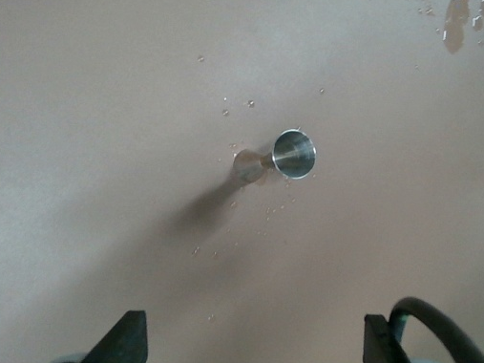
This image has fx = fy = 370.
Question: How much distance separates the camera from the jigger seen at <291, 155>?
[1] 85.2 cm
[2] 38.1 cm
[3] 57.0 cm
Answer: [2] 38.1 cm

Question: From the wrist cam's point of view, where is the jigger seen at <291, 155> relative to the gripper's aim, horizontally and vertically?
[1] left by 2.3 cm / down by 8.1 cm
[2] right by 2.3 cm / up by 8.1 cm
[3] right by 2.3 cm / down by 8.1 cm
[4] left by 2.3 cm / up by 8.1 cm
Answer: [2] right by 2.3 cm / up by 8.1 cm

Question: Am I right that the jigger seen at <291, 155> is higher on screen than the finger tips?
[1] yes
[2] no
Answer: [1] yes

